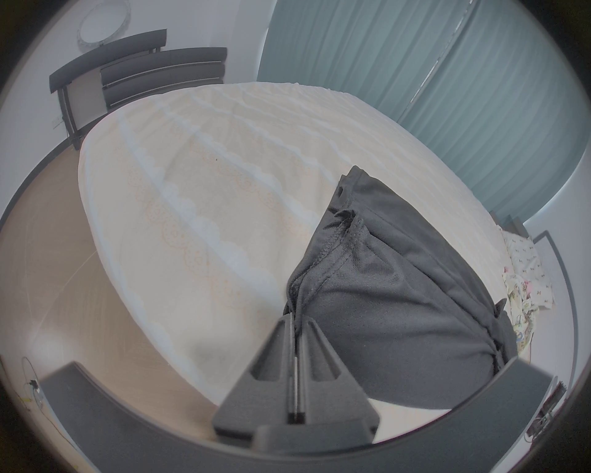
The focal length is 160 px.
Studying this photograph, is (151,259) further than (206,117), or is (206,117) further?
(206,117)

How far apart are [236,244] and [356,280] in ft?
0.311

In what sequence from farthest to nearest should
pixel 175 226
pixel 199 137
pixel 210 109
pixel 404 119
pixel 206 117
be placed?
1. pixel 404 119
2. pixel 210 109
3. pixel 206 117
4. pixel 199 137
5. pixel 175 226

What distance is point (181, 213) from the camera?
0.111m

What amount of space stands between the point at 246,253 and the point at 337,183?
14.3 cm

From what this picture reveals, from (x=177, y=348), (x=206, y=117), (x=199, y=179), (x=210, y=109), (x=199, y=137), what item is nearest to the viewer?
(x=177, y=348)

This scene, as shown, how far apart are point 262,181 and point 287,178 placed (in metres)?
0.030

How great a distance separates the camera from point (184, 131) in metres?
0.164

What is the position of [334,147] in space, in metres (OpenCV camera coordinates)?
(0.066, -0.149, 0.243)

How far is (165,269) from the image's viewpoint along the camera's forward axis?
0.088 metres

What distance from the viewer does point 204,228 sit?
0.365 feet

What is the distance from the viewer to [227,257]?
0.106m

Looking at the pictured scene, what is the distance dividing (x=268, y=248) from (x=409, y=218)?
18.3 centimetres

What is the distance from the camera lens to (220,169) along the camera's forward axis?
14.6 cm

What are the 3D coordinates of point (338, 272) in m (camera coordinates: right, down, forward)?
(0.033, 0.028, 0.118)

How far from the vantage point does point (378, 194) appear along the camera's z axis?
0.607 feet

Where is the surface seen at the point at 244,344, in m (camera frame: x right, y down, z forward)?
(-0.030, 0.064, 0.081)

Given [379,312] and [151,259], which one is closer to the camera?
[151,259]

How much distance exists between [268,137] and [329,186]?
0.115 metres

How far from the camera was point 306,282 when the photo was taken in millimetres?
107

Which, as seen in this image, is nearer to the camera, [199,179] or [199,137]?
[199,179]

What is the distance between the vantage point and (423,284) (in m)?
0.137

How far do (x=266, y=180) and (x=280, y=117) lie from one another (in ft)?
0.670
